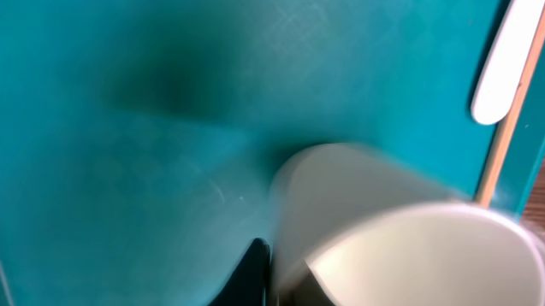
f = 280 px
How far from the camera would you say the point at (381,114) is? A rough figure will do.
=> 143mm
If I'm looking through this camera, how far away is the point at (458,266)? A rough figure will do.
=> 105mm
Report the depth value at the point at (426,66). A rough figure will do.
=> 139mm
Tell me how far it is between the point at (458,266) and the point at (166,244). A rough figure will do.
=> 135mm
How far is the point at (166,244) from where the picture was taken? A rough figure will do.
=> 148mm
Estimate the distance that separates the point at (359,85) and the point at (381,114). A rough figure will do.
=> 20mm
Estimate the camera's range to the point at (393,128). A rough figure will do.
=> 147mm
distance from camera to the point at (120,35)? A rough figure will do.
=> 114mm
